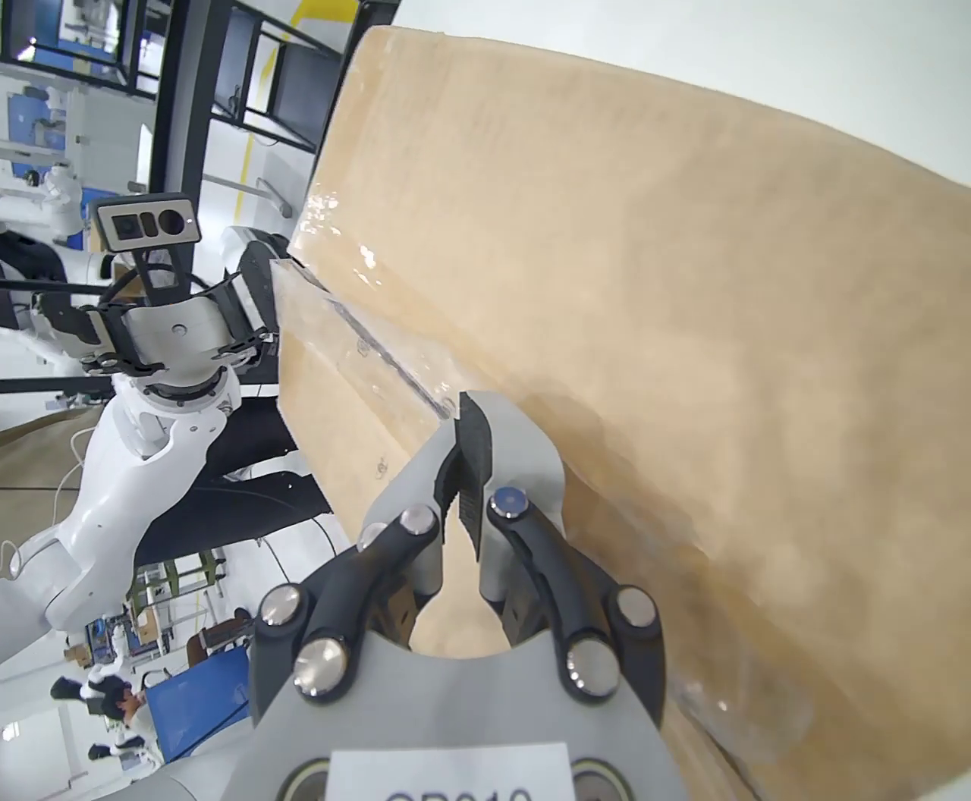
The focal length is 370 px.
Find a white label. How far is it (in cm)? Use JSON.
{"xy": [504, 771], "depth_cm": 4.9}
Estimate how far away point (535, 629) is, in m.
0.07
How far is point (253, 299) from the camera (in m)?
0.24
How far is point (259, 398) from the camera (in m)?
0.85
